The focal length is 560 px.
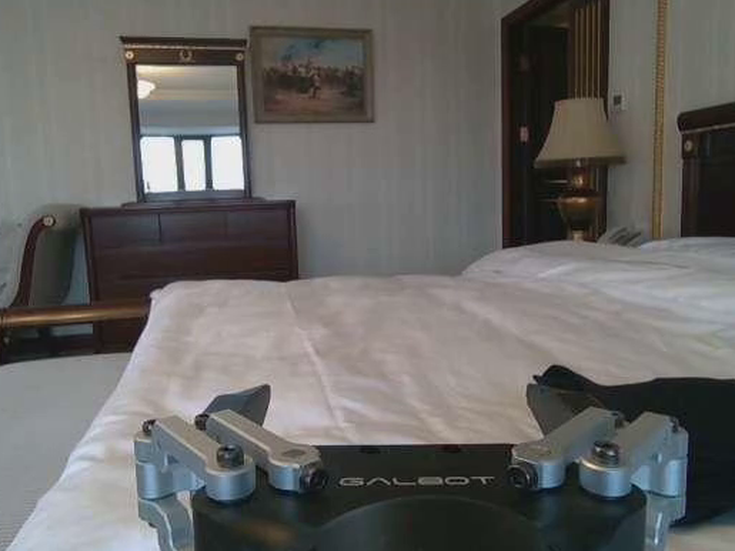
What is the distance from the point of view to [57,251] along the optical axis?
3040 millimetres

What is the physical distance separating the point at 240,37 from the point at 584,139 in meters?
2.218

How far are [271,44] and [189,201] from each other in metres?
1.189

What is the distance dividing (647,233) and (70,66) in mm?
3357

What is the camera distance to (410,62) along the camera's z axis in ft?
12.621

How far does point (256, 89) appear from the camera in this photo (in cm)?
360.0

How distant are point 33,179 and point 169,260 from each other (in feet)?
3.460

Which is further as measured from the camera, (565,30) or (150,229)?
(565,30)

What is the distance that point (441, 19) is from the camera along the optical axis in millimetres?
3866

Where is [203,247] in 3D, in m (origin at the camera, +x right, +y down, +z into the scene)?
(-0.926, -0.157, 3.179)

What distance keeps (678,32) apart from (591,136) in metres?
0.554

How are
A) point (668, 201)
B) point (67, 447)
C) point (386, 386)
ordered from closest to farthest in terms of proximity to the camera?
point (386, 386) < point (67, 447) < point (668, 201)

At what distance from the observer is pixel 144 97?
11.222 ft

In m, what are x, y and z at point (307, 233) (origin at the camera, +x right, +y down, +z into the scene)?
(-0.403, -0.285, 3.810)

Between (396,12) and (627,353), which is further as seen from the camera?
(396,12)

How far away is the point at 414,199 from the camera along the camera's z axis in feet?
13.006

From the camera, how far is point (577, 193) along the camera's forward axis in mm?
2803

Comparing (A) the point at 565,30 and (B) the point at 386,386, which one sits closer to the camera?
(B) the point at 386,386

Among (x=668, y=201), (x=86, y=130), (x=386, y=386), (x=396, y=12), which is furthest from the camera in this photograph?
(x=396, y=12)

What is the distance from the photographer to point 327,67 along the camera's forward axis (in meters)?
3.703

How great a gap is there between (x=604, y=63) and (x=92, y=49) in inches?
115.98

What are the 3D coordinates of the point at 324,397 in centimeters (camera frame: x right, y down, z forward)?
(-5.2, 15.1, 69.7)

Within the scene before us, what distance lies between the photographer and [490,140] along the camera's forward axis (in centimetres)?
405.5
